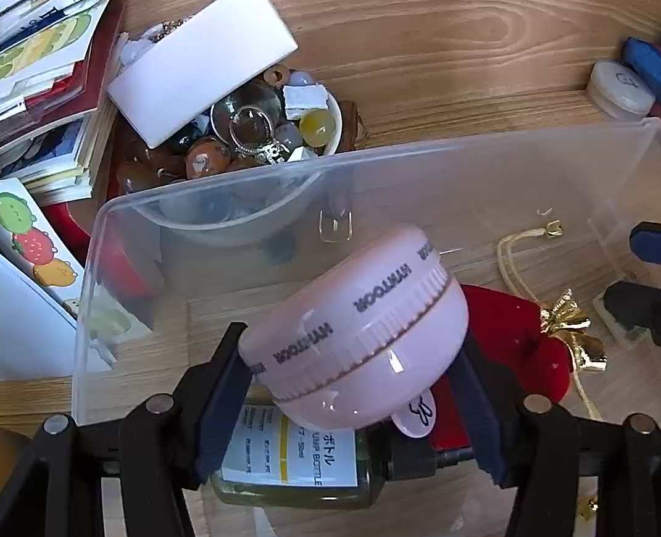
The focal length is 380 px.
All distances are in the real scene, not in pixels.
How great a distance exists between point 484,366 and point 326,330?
0.142ft

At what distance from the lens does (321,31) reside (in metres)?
0.184

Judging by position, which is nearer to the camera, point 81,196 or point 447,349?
point 447,349

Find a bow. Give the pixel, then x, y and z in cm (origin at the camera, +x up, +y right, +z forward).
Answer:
(567, 328), at (-2.7, 9.6, 13.2)

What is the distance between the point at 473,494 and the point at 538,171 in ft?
0.463

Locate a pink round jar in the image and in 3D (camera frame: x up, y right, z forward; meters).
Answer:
(357,334), at (-0.014, 0.006, 0.078)

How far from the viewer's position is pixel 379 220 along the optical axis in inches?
6.43

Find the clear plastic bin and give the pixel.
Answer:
[413, 168]

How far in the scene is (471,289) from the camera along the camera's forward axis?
0.156 m

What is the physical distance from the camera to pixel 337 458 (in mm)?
103

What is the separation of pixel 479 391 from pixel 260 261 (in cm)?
12.7

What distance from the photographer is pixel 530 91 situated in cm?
25.4

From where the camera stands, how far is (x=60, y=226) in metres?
0.112

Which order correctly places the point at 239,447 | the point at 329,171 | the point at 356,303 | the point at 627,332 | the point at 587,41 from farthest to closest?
1. the point at 587,41
2. the point at 627,332
3. the point at 329,171
4. the point at 239,447
5. the point at 356,303

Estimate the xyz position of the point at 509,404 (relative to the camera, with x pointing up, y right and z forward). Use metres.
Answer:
(-0.032, 0.040, 0.075)

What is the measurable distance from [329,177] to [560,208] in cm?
13.2

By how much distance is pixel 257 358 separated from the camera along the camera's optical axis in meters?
0.088

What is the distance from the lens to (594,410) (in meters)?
0.139

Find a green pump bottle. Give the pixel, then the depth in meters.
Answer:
(289, 470), 0.102 meters

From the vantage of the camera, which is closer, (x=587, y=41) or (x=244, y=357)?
(x=244, y=357)

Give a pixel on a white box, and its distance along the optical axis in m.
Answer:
[203, 63], 0.118 m

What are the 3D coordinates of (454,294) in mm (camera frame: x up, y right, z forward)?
(-7, 31, 91)
